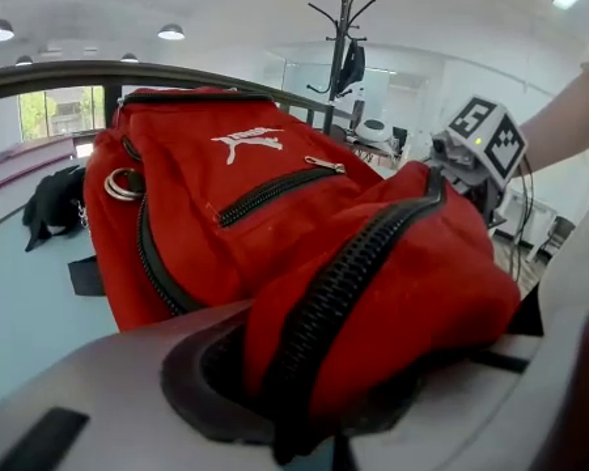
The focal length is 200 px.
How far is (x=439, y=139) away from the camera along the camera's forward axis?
0.695 ft

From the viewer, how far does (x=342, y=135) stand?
5.165 ft

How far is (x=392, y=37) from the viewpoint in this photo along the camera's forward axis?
1.848 meters

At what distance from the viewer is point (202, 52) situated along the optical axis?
332.2 cm

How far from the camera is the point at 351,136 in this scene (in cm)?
162.5

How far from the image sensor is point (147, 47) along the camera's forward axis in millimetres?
3520

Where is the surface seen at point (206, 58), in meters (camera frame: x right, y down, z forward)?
(-2.221, -4.354, 3.397)

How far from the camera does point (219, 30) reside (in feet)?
9.091

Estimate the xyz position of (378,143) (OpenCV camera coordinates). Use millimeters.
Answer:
(749, -778, 1517)

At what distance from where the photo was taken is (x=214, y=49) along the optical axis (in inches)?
123.70

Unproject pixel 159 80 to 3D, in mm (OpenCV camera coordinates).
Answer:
(-481, -526, 465)

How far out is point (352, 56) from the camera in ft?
2.541
